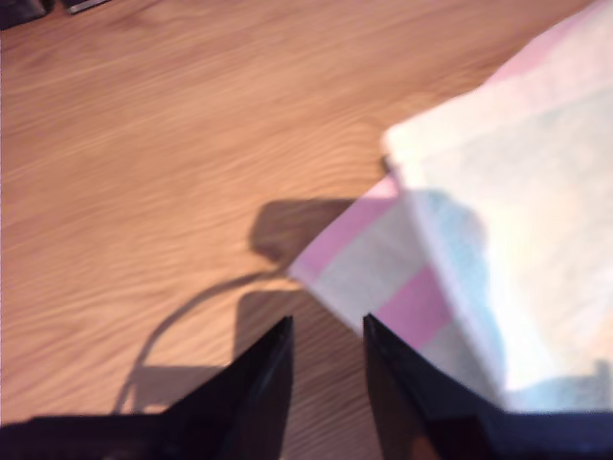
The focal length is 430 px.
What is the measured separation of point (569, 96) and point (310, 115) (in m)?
0.12

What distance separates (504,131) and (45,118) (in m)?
0.23

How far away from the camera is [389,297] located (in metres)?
0.18

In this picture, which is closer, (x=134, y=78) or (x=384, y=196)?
(x=384, y=196)

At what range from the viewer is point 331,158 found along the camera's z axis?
205 millimetres

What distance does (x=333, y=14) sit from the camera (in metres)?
0.23

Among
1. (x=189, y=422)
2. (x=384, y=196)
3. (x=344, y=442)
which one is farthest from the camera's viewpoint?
(x=384, y=196)

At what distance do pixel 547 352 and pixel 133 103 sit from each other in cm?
22.6

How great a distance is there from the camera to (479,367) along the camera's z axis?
168mm

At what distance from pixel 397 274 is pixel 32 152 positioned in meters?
0.20

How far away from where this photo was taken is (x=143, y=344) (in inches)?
7.44

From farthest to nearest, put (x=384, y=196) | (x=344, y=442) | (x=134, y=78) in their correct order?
(x=134, y=78) > (x=384, y=196) > (x=344, y=442)

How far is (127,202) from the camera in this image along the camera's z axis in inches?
8.34

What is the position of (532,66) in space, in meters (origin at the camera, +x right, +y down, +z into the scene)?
(0.103, -0.080, 0.206)

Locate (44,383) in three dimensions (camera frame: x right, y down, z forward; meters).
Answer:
(-0.117, 0.065, 0.189)

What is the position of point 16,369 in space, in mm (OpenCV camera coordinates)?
(-132, 60, 193)

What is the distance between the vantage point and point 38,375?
0.19 m

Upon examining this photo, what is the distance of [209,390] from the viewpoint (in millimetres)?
89

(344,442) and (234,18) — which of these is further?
(234,18)

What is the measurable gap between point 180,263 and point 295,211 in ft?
0.19

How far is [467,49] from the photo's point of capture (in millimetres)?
213

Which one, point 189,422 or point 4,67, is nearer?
point 189,422

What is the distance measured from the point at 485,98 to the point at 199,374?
0.585ft
